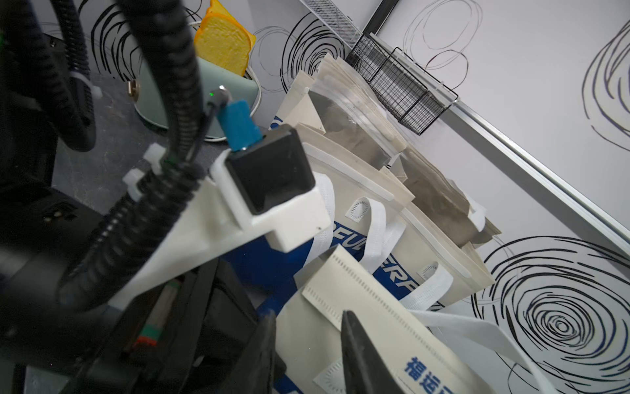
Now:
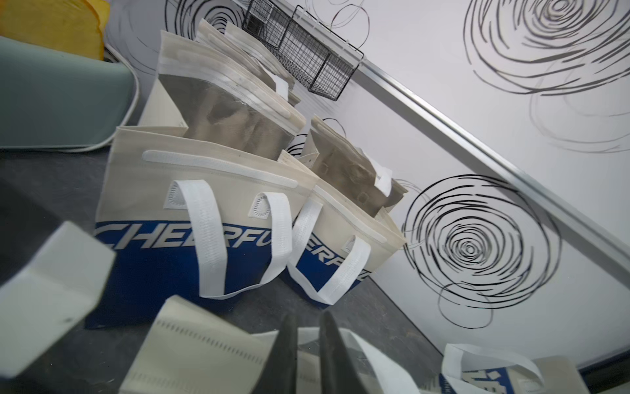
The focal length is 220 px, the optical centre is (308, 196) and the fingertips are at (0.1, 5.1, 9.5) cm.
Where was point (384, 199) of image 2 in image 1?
[469, 236]
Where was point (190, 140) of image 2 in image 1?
[330, 141]
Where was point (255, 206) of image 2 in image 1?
[353, 208]
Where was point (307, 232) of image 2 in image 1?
[390, 245]
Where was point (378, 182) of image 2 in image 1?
[472, 215]
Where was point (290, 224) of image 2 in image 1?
[383, 231]
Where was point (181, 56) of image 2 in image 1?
[326, 79]
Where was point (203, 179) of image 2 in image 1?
[326, 174]
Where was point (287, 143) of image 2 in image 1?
[382, 162]
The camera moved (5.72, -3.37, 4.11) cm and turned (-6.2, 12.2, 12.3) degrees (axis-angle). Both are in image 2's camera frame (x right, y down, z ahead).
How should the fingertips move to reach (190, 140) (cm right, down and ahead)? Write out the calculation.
In image 1: (330, 141)
Lens distortion: small
With the camera's turn undone = (330, 141) rotated by (6.2, -12.2, -12.3) degrees = (268, 116)
Shift in x = 268 - 190 = 78 px
Pixels from centre = 268 - 308 = -40 px
Depth = (focal length * move right - pixels from centre * move ahead) / shift = (220 * 5.72 - (-40) * 4.11) / 78 = (1258.4 - (-164.4)) / 78 = 1422.8 / 78 = 18.2 cm
Right of the camera ≈ -9.8 cm
Down from the camera ≈ -4.3 cm
Offset = (right, down, depth) - fingertips = (-9.8, -4.3, 18.2) - (0.1, 5.1, 9.5) = (-9.9, -9.4, 8.7) cm
Is that point where the fingertips would close? no
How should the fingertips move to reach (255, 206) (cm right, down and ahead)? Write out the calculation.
In image 1: (353, 208)
Lens distortion: small
With the camera's turn undone = (353, 208) rotated by (6.2, -12.2, -12.3) degrees = (305, 180)
Shift in x = 305 - 255 = 50 px
Pixels from centre = 305 - 308 = -3 px
Depth = (focal length * move right - pixels from centre * move ahead) / shift = (220 * 5.72 - (-3) * 4.11) / 50 = (1258.4 - (-12.33)) / 50 = 1270.73 / 50 = 25.4 cm
Right of the camera = (x - centre x) * depth / focal length = (255 - 308) * 25.4 / 220 = -6.1 cm
Down from the camera = (y - centre y) * depth / focal length = (206 - 196) * 25.4 / 220 = 1.2 cm
Offset = (right, down, depth) - fingertips = (-6.1, 1.2, 25.4) - (0.1, 5.1, 9.5) = (-6.2, -3.9, 15.9) cm
Is that point where the fingertips would close? no
